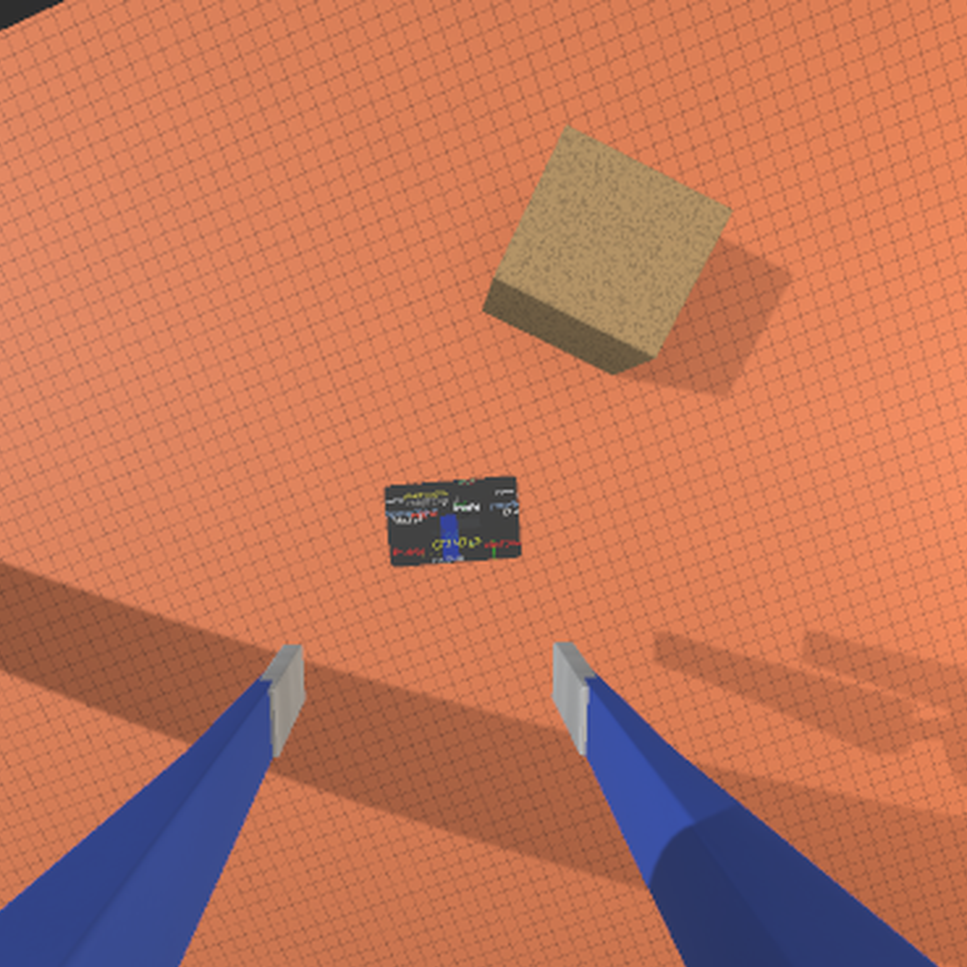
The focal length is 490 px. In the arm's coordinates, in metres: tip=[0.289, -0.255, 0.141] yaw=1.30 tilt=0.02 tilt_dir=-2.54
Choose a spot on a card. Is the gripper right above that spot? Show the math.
Card: pixel (452, 520)
Going straight down, the gripper lands at: (431, 555)
Error right in the image ≈ 0.013 m
Error up in the image ≈ 0.023 m
Image right, in the arm's axes = (cos(yaw), sin(yaw)) = (cos(1.30), sin(1.30)) = (0.267, 0.964)
Image up, in the arm's axes = (-sin(yaw), cos(yaw)) = (-0.964, 0.267)
Move = error right × image right + error up × image up = 0.013 × (0.267, 0.964) + 0.023 × (-0.964, 0.267) = (-0.019, 0.019) m
New position = tip + move = (0.289, -0.255) + (-0.019, 0.019) = (0.270, -0.236) m
Distance to move = √((-0.019)² + 0.019²) = 0.027 m
Lined up (within 0.02 m)? 0.027 ≥ 0.02, so no
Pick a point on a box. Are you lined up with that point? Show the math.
Box: pixel (604, 255)
Going straight down, the gripper lands at: (431, 555)
Error right in the image ≈ 0.085 m
Error up in the image ≈ 0.164 m
Image right, in the arm's axes = (cos(yaw), sin(yaw)) = (cos(1.30), sin(1.30)) = (0.267, 0.964)
Image up, in the arm's axes = (-sin(yaw), cos(yaw)) = (-0.964, 0.267)
Move = error right × image right + error up × image up = 0.085 × (0.267, 0.964) + 0.164 × (-0.964, 0.267) = (-0.135, 0.126) m
New position = tip + move = (0.289, -0.255) + (-0.135, 0.126) = (0.154, -0.129) m
Distance to move = √((-0.135)² + 0.126²) = 0.185 m
Lined up (within 0.02 m)? 0.185 ≥ 0.02, so no
